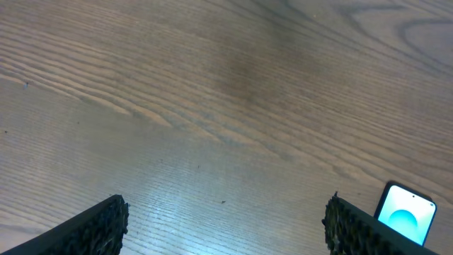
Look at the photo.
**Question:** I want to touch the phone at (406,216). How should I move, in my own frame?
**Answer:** 25.3 cm right, 18.3 cm down and 16.4 cm forward

